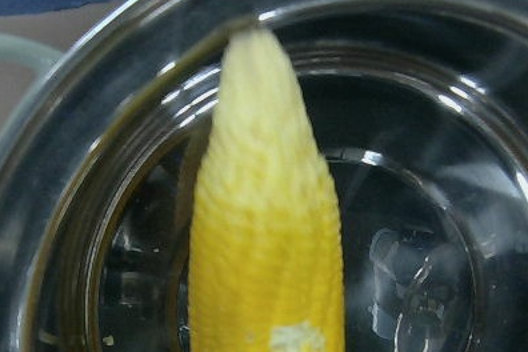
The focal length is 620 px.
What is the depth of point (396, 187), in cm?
25.6
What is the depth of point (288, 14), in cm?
15.4
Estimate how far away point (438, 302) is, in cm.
26.6
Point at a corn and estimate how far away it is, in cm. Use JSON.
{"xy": [264, 239], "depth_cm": 17.0}
